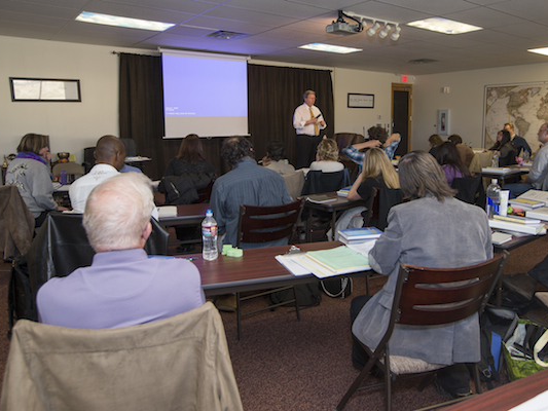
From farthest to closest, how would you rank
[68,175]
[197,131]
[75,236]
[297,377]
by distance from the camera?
[197,131] → [68,175] → [297,377] → [75,236]

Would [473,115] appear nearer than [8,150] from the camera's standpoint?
No

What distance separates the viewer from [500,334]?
216 cm

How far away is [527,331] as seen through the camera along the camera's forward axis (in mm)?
2068

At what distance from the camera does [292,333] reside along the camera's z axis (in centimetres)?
284

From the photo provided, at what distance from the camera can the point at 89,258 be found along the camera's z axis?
6.55ft

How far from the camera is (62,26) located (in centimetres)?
574

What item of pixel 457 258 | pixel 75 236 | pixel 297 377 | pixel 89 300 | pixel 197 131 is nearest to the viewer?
pixel 89 300

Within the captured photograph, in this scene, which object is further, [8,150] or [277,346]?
[8,150]

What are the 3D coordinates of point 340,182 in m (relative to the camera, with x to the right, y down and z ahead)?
(0.68, -0.23, 4.33)

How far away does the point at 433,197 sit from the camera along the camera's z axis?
67.0 inches

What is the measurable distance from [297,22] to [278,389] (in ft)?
14.9

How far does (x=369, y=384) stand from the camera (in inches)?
84.2

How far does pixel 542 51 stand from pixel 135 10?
6.87m

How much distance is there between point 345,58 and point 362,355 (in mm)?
7234

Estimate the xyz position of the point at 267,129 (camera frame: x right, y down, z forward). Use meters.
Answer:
(-0.12, -1.58, 9.09)

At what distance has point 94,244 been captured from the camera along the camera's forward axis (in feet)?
3.88

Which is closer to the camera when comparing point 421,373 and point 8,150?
point 421,373

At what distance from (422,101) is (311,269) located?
36.0ft

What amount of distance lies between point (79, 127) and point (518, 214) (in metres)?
6.52

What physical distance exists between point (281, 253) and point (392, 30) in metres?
4.64

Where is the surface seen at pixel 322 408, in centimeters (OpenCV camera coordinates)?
(23, 98, 207)

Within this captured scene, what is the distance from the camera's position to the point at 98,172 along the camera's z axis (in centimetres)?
277
